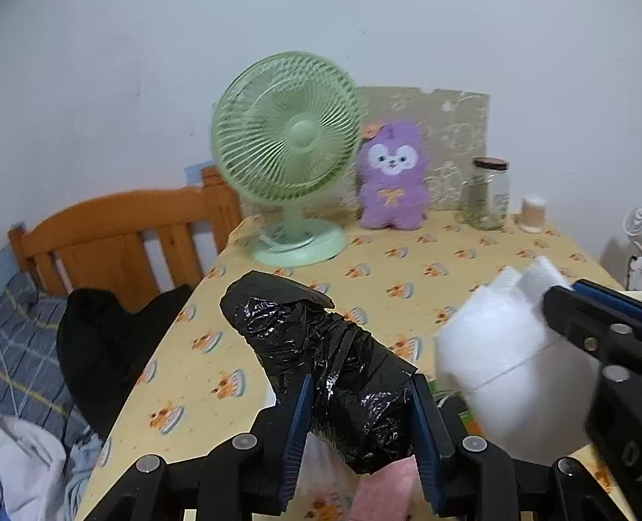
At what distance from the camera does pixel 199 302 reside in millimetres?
452

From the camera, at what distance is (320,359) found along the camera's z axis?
119 millimetres

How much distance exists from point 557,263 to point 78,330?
1.007 meters

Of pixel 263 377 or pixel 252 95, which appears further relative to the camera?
pixel 252 95

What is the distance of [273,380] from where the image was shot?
0.409 ft

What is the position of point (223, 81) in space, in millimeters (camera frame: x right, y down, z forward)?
(-218, -390, 611)

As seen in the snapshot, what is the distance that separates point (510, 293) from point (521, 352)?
28 mm

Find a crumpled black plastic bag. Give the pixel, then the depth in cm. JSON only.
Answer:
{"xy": [320, 355], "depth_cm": 12.0}

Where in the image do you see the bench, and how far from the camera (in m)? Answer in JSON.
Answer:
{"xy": [459, 266], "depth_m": 0.477}

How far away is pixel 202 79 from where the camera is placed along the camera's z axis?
1.998 feet

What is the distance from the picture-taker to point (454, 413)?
0.084 metres

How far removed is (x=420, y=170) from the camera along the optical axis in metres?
0.592

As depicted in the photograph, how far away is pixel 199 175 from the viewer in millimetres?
710

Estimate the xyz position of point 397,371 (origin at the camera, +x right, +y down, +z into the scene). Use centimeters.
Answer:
(2.7, 4.0, 11.1)

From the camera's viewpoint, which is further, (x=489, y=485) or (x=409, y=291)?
(x=409, y=291)

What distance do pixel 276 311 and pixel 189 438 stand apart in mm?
213

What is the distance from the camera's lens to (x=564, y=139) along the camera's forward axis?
580 mm

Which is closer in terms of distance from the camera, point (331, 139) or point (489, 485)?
point (489, 485)

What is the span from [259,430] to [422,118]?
0.681m
